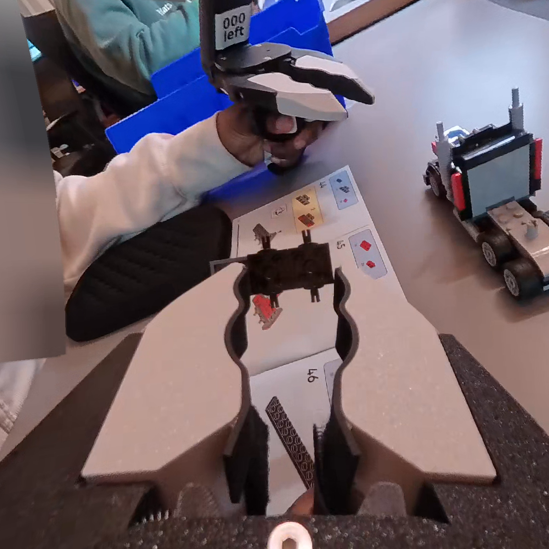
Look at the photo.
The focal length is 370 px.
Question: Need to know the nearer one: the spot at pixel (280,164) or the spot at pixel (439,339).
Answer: The spot at pixel (439,339), I think.

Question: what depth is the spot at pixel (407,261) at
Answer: Around 0.237 meters.

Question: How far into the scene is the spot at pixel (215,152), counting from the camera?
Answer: Depth: 0.381 meters.

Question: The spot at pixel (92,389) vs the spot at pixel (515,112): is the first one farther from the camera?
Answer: no

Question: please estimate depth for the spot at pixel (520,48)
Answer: I'd say 0.359 meters.

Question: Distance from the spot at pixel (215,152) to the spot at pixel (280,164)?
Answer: Roughly 0.067 meters.

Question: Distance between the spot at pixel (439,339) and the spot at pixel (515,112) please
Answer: Around 0.167 meters, point to point.

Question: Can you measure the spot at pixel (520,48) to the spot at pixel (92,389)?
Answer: About 0.467 meters.

